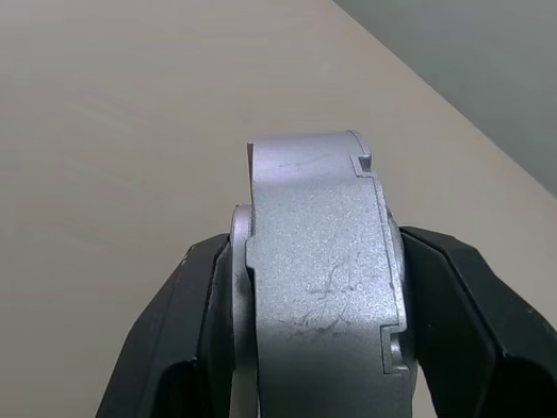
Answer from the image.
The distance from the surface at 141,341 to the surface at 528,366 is 2.3 inches.
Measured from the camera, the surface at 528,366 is 2.4 inches away.
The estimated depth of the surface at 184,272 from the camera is 3.2 inches.
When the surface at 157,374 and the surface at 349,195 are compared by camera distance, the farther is the surface at 349,195.
